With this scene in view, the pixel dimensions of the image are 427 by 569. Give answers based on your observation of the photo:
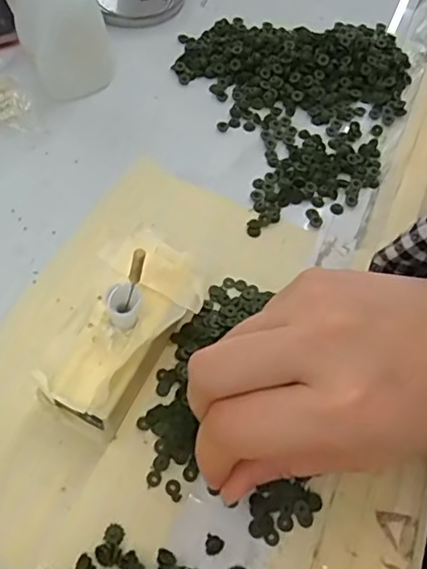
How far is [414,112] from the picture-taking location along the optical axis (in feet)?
1.110

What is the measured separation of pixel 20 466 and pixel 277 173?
19.6 centimetres

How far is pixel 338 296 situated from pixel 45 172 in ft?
0.601

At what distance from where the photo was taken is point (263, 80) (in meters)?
0.344

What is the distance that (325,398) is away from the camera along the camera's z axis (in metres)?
0.182

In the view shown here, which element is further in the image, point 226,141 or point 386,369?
point 226,141

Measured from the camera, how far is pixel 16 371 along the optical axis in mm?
251

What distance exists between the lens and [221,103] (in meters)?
0.342

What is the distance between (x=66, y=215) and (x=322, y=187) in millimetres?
141

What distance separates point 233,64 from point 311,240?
13.5cm

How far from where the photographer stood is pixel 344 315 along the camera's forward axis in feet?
0.637

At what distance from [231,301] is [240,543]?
0.102 meters

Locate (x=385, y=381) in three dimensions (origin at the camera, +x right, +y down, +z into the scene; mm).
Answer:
(54, 30, 184)

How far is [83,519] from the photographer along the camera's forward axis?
0.738 feet

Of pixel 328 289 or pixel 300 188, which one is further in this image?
pixel 300 188

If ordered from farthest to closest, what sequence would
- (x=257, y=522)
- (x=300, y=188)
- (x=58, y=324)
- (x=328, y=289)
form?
(x=300, y=188), (x=58, y=324), (x=257, y=522), (x=328, y=289)

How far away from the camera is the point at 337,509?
0.776 feet

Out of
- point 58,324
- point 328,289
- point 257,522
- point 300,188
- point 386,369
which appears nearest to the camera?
point 386,369

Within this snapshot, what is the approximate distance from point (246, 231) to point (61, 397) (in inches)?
5.21

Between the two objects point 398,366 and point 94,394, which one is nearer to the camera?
point 398,366

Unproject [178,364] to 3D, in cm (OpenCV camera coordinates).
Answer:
(-1.6, 3.5, 25.6)

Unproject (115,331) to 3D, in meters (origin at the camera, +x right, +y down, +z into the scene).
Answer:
(-0.039, 0.019, 0.228)

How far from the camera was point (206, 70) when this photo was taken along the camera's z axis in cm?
35.0
